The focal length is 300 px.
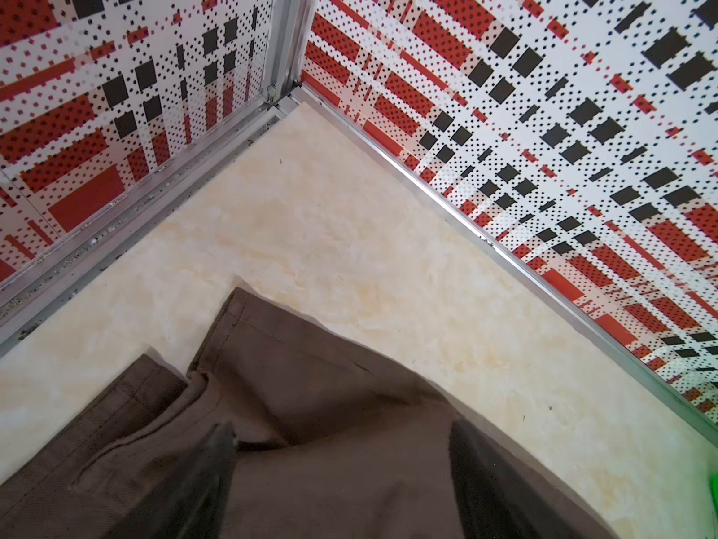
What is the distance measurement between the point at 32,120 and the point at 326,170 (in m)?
0.264

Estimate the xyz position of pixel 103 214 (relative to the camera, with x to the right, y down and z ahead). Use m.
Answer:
(-0.270, -0.054, 0.301)

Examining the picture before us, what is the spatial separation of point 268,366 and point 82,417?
133mm

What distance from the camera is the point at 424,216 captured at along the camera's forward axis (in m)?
0.423

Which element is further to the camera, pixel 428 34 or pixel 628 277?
pixel 628 277

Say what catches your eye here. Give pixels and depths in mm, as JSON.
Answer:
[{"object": "table", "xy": [325, 210], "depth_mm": 358}]

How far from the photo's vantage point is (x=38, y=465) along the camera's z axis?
0.188 metres

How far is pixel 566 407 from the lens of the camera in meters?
0.403

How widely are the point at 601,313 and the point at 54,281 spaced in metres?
0.731

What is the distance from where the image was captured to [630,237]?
1.364ft

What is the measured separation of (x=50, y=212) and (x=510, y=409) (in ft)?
1.647

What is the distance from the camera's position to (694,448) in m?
0.477

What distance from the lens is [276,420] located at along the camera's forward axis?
0.844 ft

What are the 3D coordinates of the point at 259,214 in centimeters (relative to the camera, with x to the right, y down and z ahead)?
(-10.9, -5.5, 32.0)

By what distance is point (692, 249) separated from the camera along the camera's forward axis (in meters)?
0.393

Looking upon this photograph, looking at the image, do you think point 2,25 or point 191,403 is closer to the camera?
point 2,25

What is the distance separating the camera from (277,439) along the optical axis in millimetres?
250

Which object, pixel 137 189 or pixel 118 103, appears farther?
pixel 137 189
